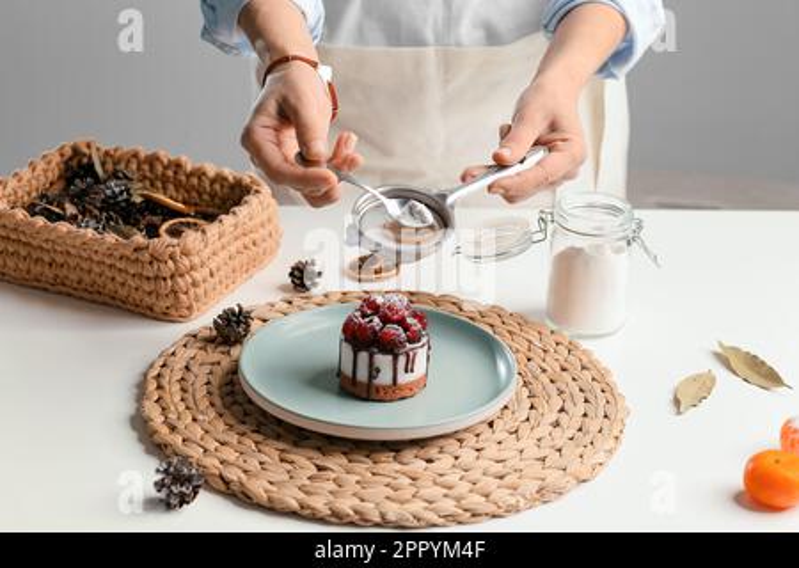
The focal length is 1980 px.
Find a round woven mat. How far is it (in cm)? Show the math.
Pixel: (391, 471)
Edges: (150, 432), (618, 435)
Size in pixels = sqrt((618 - 150)**2 + (435 - 432)**2) = 468 px
Actual size ~ 35.1 cm
Distance from the camera = focal length * actual size / size in pixels = 1980 * 35.1 / 468 = 148.5 cm
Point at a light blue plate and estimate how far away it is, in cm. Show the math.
Pixel: (331, 410)
Edges: (238, 368), (512, 386)
Size in pixels = sqrt((512 - 238)**2 + (386 - 368)**2) = 275 px
Actual size ~ 21.6 cm
Distance from the camera = focal length * actual size / size in pixels = 1980 * 21.6 / 275 = 155.5 cm
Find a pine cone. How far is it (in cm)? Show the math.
Pixel: (178, 481)
Edges: (174, 508), (181, 457)
Size in pixels = sqrt((181 - 174)**2 + (508 - 457)**2) = 51 px
Actual size ~ 3.7 cm
Distance from the camera = focal length * actual size / size in pixels = 1980 * 3.7 / 51 = 143.6 cm
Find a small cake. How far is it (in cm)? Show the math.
Pixel: (384, 350)
Edges: (377, 400), (393, 295)
Size in pixels = sqrt((393 - 377)**2 + (400 - 295)**2) = 106 px
Actual size ~ 8.2 cm
Distance from the camera = focal length * actual size / size in pixels = 1980 * 8.2 / 106 = 153.2 cm
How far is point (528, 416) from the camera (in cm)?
153.5
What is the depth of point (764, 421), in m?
1.548
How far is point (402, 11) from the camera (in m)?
2.018
